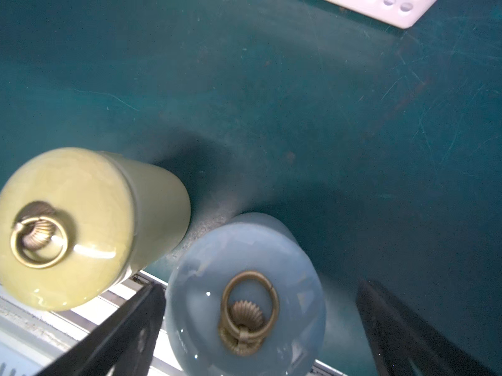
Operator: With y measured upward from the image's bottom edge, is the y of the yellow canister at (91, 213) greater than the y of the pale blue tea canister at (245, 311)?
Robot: yes
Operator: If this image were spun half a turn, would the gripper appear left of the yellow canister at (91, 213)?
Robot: yes
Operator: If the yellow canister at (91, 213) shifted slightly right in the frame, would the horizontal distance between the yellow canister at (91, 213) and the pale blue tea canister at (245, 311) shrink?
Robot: yes
